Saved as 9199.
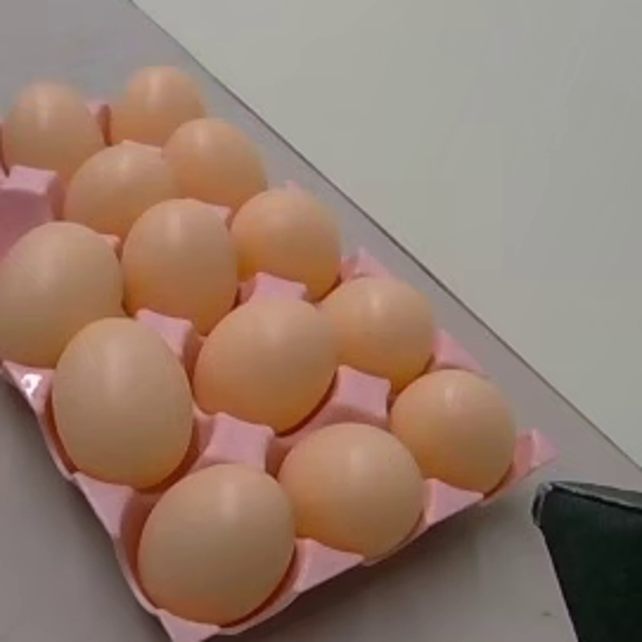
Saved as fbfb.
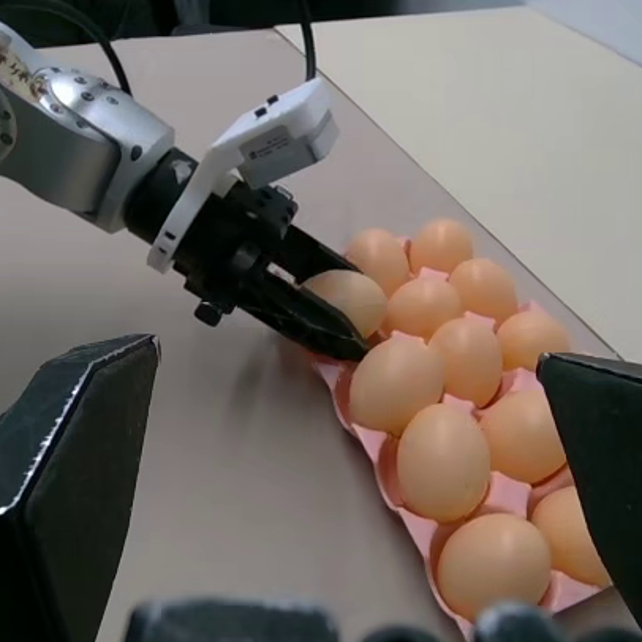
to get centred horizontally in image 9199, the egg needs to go right.
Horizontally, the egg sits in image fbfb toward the right.
